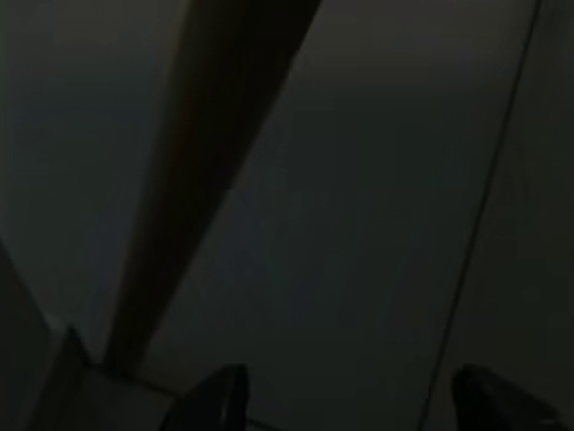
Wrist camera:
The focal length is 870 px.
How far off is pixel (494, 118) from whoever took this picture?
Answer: 83.0 centimeters.
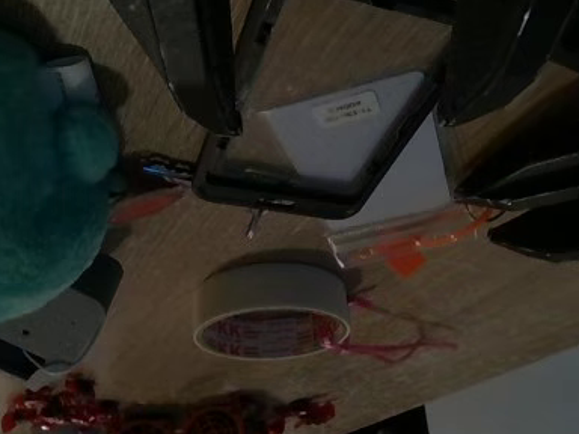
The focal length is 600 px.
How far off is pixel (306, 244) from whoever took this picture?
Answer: 31.8 centimeters.
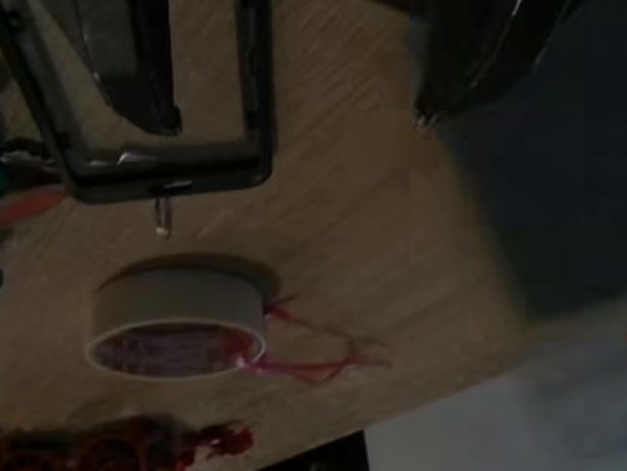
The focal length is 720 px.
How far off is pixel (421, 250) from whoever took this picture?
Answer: 34.7 centimeters.
